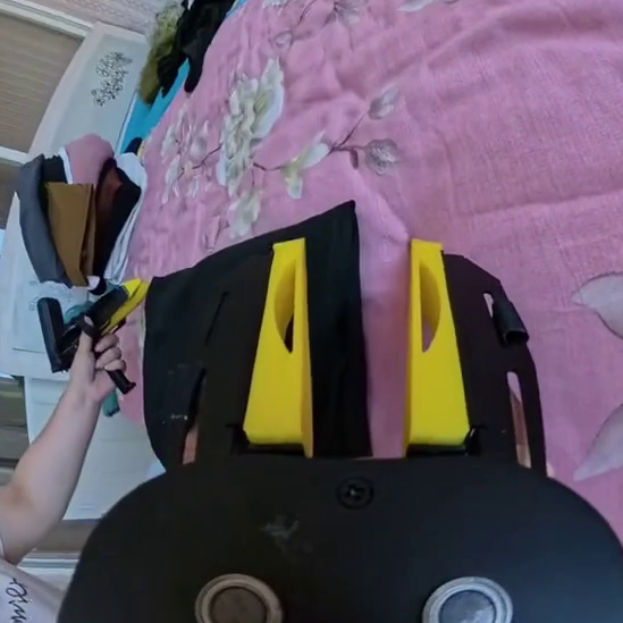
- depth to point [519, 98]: 10.9cm
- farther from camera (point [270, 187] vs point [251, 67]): point [251, 67]
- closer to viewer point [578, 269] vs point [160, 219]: point [578, 269]
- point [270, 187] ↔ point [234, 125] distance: 18.5cm
